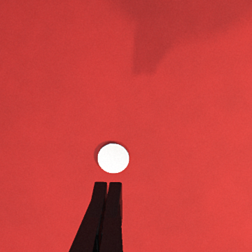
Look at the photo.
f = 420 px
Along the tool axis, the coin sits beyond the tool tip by 6.6 centimeters.
